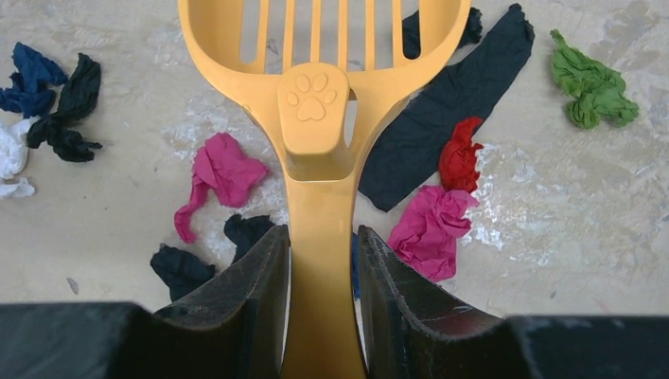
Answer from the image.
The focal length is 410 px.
Is the spot at pixel [531, 199] more distant from the camera than 400 mm?
A. Yes
B. No
B. No
From where this photo was taken, how far away is the spot at pixel [115, 55]?
A. 322 mm
B. 454 mm
A. 322 mm
Is distance camera to the spot at pixel [209, 342] smaller than 77 mm?
A. No
B. Yes
B. Yes
Where along the depth axis is the spot at pixel [59, 182], counting from the camera?
A. 315 mm
B. 471 mm
A. 315 mm
what depth is the spot at pixel [36, 60] at
A. 308 mm
B. 451 mm
A. 308 mm
